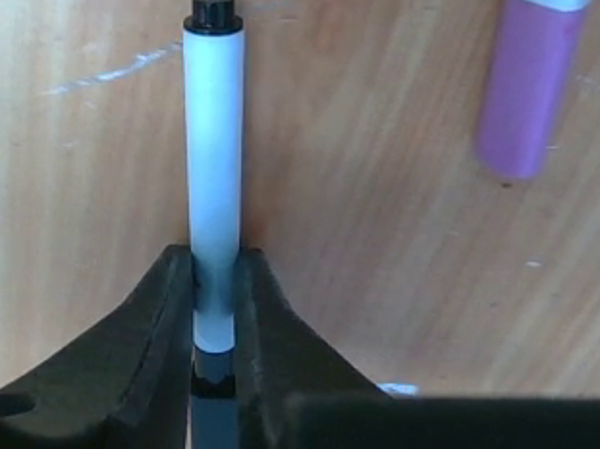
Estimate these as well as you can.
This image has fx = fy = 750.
what is distance of the spot at pixel (x=172, y=31) to the camera
(in cm) Number only.
12.5
Estimate how far from the lens the spot at pixel (x=377, y=413) is. (in cm) Number only.
3.5
What depth would a depth sensor at the camera report for the spot at pixel (x=325, y=58)? (in cm) Number only.
12.9
Out of the spot at pixel (x=390, y=110) and the spot at pixel (x=60, y=384), which is closer in?
spot at pixel (x=60, y=384)
Is the spot at pixel (x=267, y=374) more in the foreground than the spot at pixel (x=411, y=149)?
Yes
how far between the spot at pixel (x=325, y=58) and the spot at pixel (x=172, y=31)
(in cm) Number only.
2.7
distance the spot at pixel (x=411, y=149) and the spot at pixel (x=377, y=413)
(in cm) Number only.
10.9
